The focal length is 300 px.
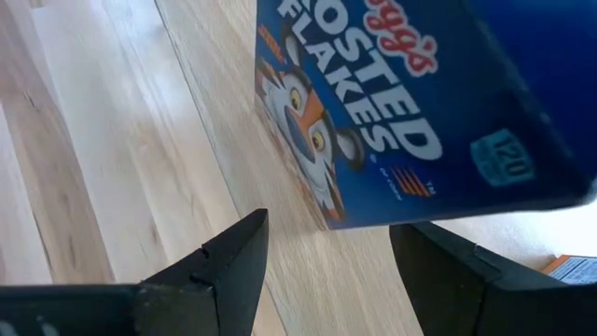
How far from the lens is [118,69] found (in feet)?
0.975

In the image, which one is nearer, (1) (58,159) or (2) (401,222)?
(2) (401,222)

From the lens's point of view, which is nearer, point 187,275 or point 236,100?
point 187,275

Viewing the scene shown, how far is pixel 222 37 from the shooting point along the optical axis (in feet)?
0.527

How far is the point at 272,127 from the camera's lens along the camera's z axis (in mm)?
140

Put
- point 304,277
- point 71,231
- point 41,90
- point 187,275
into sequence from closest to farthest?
point 187,275, point 304,277, point 71,231, point 41,90

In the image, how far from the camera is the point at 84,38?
0.299 metres

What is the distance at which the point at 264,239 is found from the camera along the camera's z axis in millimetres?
96

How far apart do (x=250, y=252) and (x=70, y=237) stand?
0.259m

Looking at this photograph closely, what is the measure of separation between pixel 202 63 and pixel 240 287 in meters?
0.122

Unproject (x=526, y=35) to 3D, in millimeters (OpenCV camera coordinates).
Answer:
(28, -17, 38)

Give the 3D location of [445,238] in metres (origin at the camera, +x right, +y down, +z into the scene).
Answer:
(0.037, 0.018, 0.078)

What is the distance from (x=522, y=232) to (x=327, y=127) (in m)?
0.143

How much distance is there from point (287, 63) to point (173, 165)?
231 millimetres

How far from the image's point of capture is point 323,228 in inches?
5.57

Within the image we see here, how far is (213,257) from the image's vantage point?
69mm

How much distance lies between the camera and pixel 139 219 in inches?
10.59
